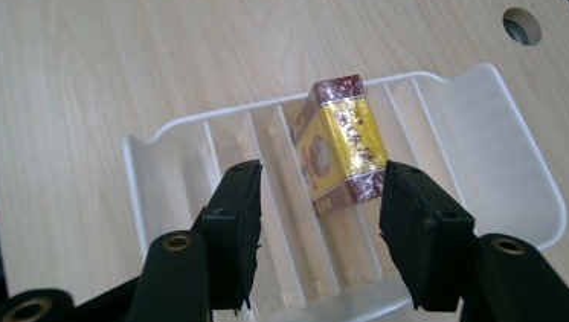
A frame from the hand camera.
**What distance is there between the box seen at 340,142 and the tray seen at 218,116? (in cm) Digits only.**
10.6

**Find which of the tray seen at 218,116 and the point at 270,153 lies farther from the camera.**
point at 270,153

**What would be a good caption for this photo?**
A black gripper reaches towards a small yellow and dark red box in a white divided tray.

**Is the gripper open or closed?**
It is open.

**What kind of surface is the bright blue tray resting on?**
The tray is a translucent white rather than bright blue, and it rests on a light wood-look surface.

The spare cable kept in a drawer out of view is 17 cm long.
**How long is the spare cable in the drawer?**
The spare cable is 17 cm long.

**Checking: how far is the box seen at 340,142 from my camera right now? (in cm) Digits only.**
15.0

